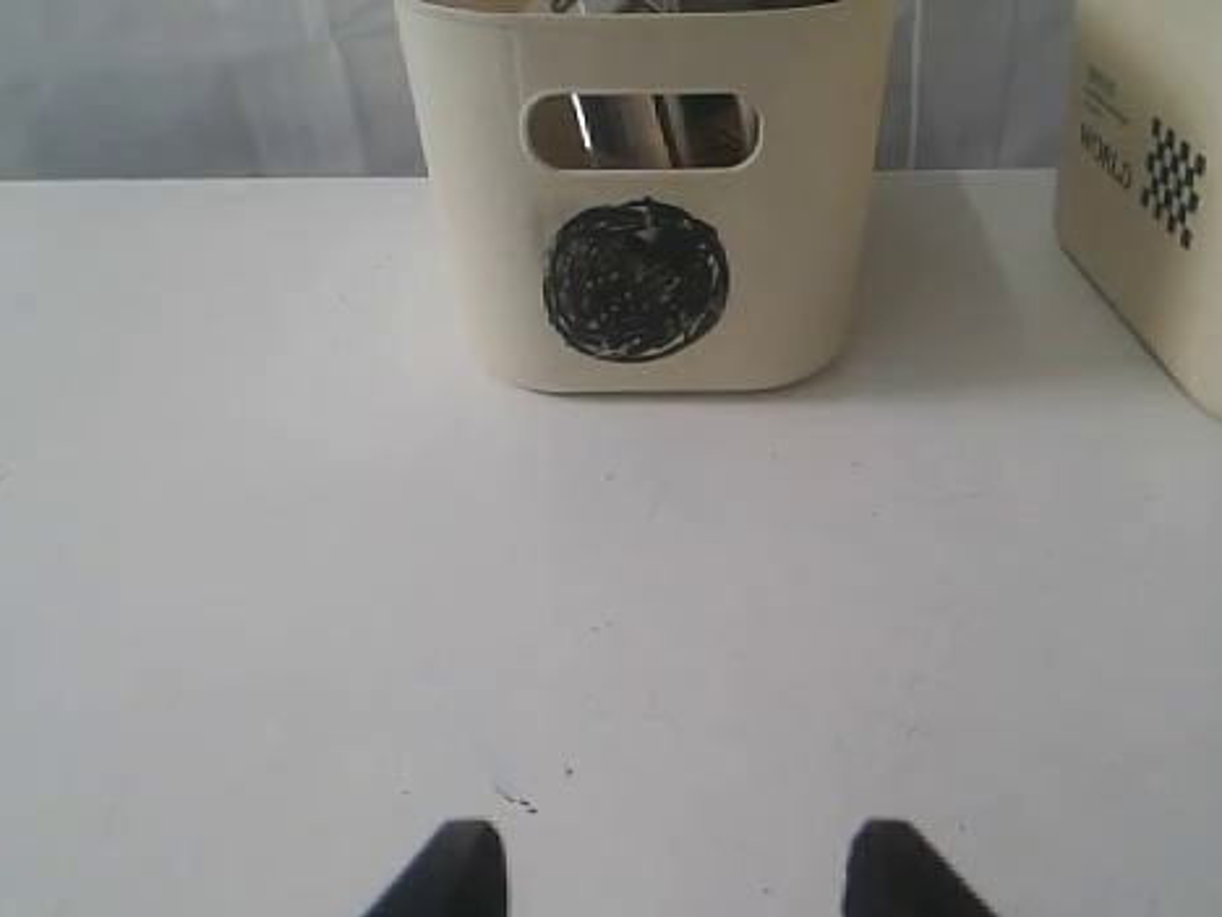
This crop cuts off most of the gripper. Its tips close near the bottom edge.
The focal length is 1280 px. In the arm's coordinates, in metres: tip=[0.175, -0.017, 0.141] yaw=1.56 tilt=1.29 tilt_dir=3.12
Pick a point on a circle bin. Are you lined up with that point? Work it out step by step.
Circle bin: at (641, 197)
Going straight down, the gripper lands: below the picture
Error right in the picture ≈ -0.007 m
Error up in the picture ≈ 0.351 m
Picture right, in the arm's axes = (cos(yaw), sin(yaw)) = (cos(1.56), sin(1.56)) = (0.011, 1.000)
Picture up, in the arm's axes = (-sin(yaw), cos(yaw)) = (-1.000, 0.011)
Move = error right * picture right + error up * picture up = -0.007 * (0.011, 1.000) + 0.351 * (-1.000, 0.011) = (-0.351, -0.003) m
Target = tip + move = (0.175, -0.017) + (-0.351, -0.003) = (-0.176, -0.020) m
Length of the move = sqrt((-0.351)^2 + (-0.003)^2) = 0.351 m
Lined up (within 0.02 m)? 0.351 >= 0.02, so no
